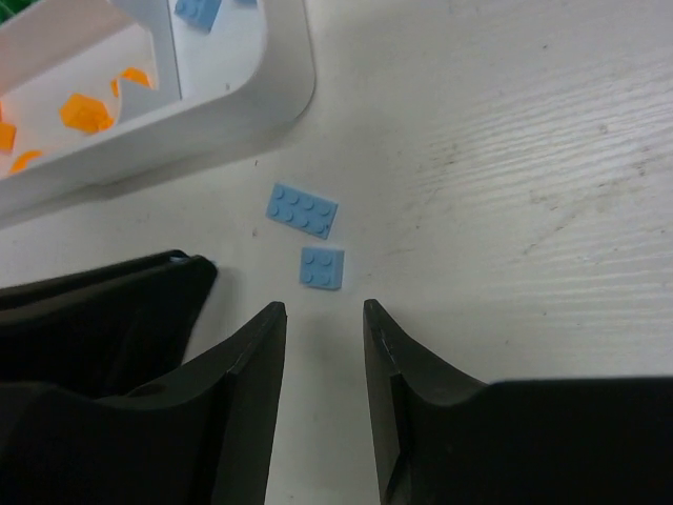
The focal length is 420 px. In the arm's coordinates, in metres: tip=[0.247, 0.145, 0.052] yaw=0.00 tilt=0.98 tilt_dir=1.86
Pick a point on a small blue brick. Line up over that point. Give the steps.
Small blue brick: pixel (292, 207)
Spot straight below the gripper: (354, 303)
Error right in the picture ≈ -0.027 m
Error up in the picture ≈ 0.042 m
Picture right, in the arm's axes = (cos(yaw), sin(yaw)) = (cos(0.00), sin(0.00)) = (1.000, 0.000)
Picture up, in the arm's axes = (-sin(yaw), cos(yaw)) = (0.000, 1.000)
Move = error right × picture right + error up × picture up = -0.027 × (1.000, 0.000) + 0.042 × (0.000, 1.000) = (-0.027, 0.042) m
Target = tip + move = (0.247, 0.145) + (-0.027, 0.042) = (0.220, 0.187) m
Length of the move = √((-0.027)² + 0.042²) = 0.050 m
Lined up before moving (within 0.02 m)? 0.050 ≥ 0.02, so no
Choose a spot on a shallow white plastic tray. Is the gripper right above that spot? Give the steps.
Shallow white plastic tray: pixel (85, 47)
Spot straight below the gripper: (354, 303)
Error right in the picture ≈ -0.152 m
Error up in the picture ≈ 0.139 m
Picture right, in the arm's axes = (cos(yaw), sin(yaw)) = (cos(0.00), sin(0.00)) = (1.000, 0.000)
Picture up, in the arm's axes = (-sin(yaw), cos(yaw)) = (0.000, 1.000)
Move = error right × picture right + error up × picture up = -0.152 × (1.000, 0.000) + 0.139 × (0.000, 1.000) = (-0.152, 0.139) m
Target = tip + move = (0.247, 0.145) + (-0.152, 0.139) = (0.095, 0.284) m
Length of the move = √((-0.152)² + 0.139²) = 0.206 m
Lined up (within 0.02 m)? 0.206 ≥ 0.02, so no
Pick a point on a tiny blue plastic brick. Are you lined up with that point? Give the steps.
Tiny blue plastic brick: pixel (321, 273)
Spot straight below the gripper: (354, 303)
Error right in the picture ≈ -0.011 m
Error up in the picture ≈ 0.013 m
Picture right, in the arm's axes = (cos(yaw), sin(yaw)) = (cos(0.00), sin(0.00)) = (1.000, 0.000)
Picture up, in the arm's axes = (-sin(yaw), cos(yaw)) = (0.000, 1.000)
Move = error right × picture right + error up × picture up = -0.011 × (1.000, 0.000) + 0.013 × (0.000, 1.000) = (-0.011, 0.013) m
Target = tip + move = (0.247, 0.145) + (-0.011, 0.013) = (0.236, 0.158) m
Length of the move = √((-0.011)² + 0.013²) = 0.017 m
Lined up (within 0.02 m)? 0.017 < 0.02, so yes
